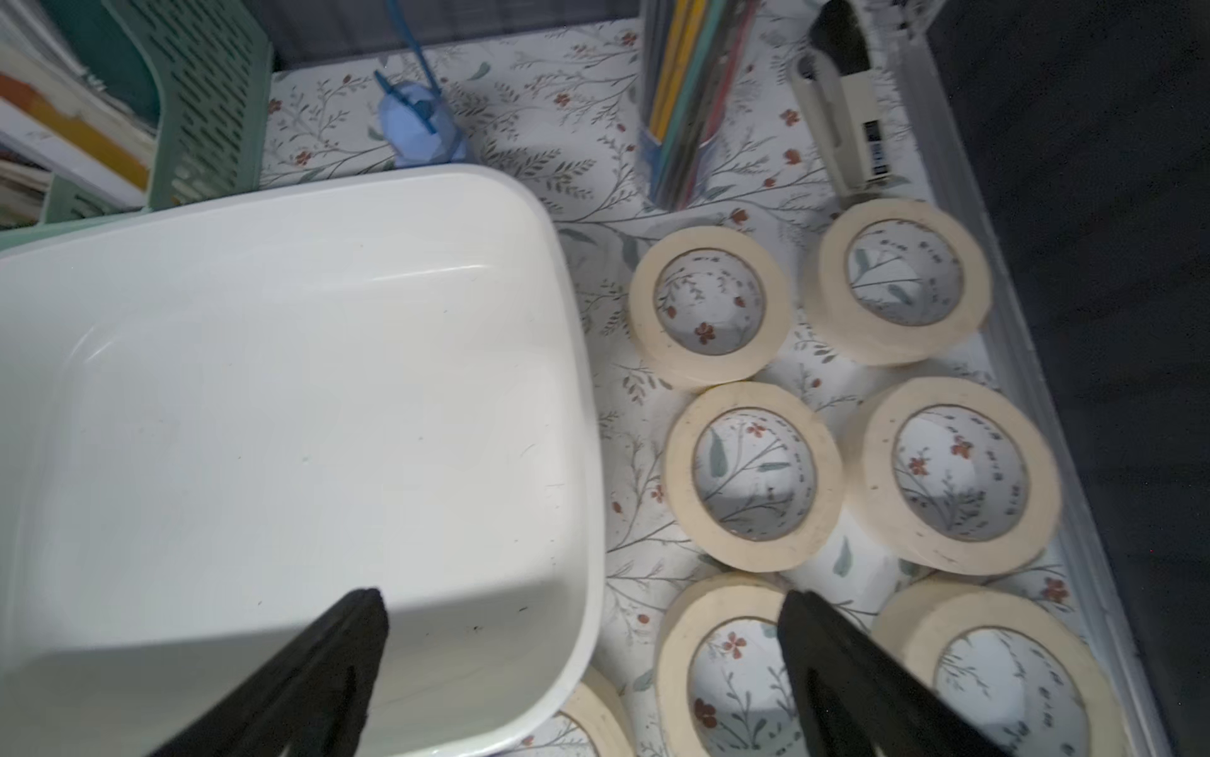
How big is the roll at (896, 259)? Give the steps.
Physical size ≈ 11.9 cm
Opposite edges: (896, 199), (896, 364)
Size in the image = 364 − 199 = 165 px
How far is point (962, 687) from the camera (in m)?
0.273
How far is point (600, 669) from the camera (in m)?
0.292
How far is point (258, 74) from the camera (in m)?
0.437
